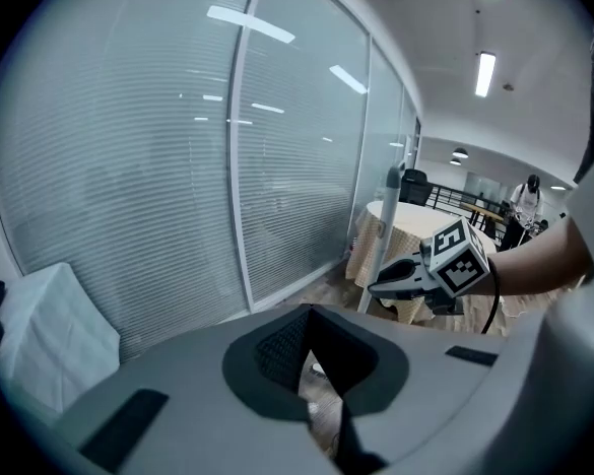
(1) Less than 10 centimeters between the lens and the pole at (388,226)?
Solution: No
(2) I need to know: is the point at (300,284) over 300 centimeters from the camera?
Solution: No
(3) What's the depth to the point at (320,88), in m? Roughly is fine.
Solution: 0.67 meters
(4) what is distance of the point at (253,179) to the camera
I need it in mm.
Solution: 699 millimeters
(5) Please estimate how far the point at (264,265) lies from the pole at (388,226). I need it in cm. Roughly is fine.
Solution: 86 centimeters
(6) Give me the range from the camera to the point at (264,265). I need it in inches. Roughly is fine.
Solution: 38 inches
